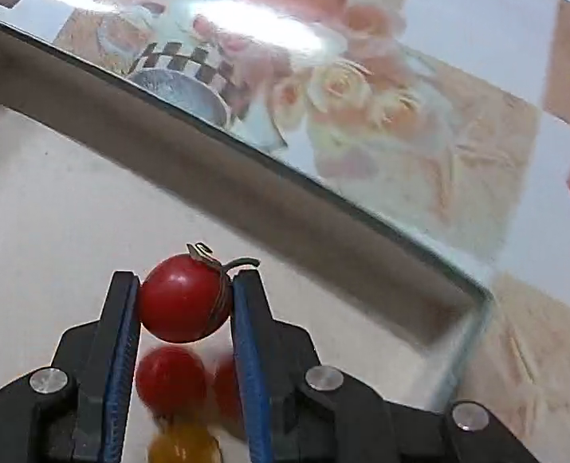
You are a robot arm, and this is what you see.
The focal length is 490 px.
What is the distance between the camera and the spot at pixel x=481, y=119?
16.6 cm.
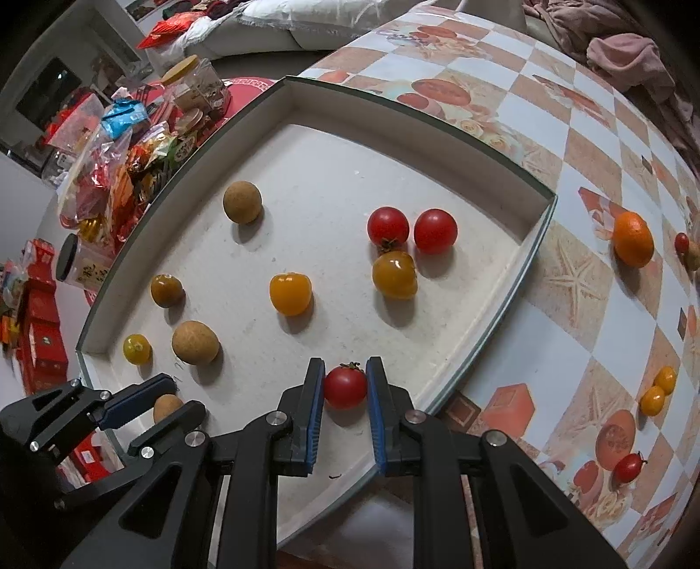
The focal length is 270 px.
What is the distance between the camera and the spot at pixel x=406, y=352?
12.6 cm.
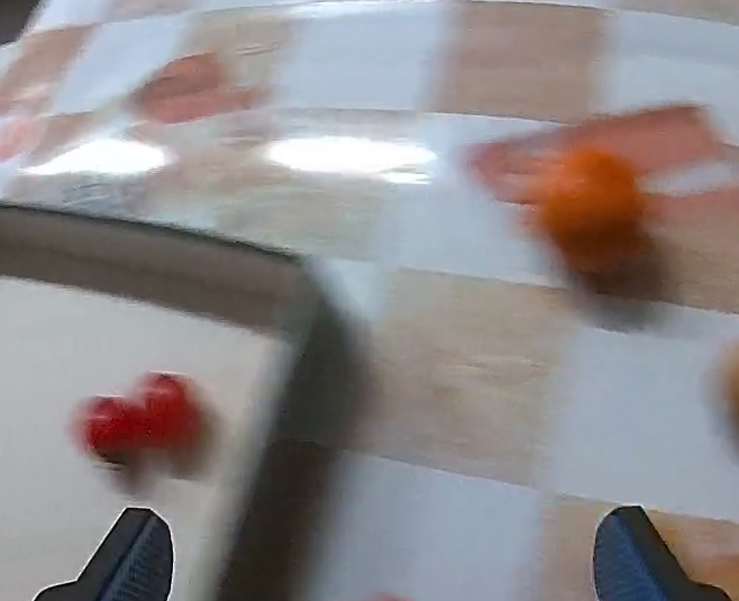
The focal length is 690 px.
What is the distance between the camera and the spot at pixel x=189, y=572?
20.2 cm.
